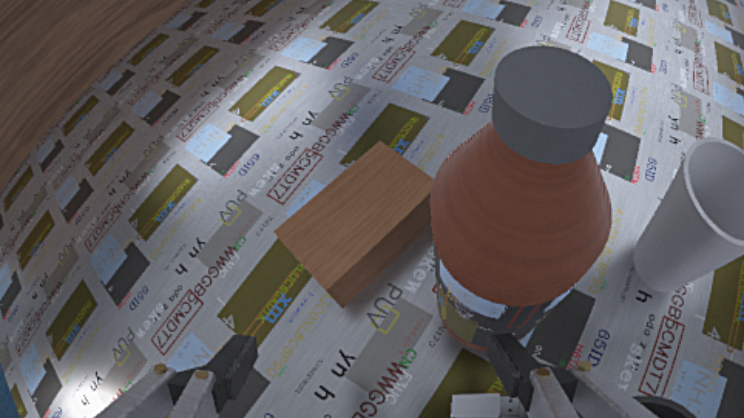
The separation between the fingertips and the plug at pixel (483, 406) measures 4.1 inches.
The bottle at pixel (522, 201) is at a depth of 3.8 inches.
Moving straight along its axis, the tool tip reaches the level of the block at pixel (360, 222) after 4.0 inches.
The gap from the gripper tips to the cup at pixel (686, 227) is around 6.5 inches.
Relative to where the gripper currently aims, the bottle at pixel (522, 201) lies 1.6 inches to the right and 2.4 inches up.
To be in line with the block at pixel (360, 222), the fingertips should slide 0.3 inches to the left.
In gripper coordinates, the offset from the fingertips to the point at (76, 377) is 10.2 inches to the left, 4.6 inches down and 3.6 inches forward.
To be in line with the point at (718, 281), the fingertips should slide 9.9 inches to the right.
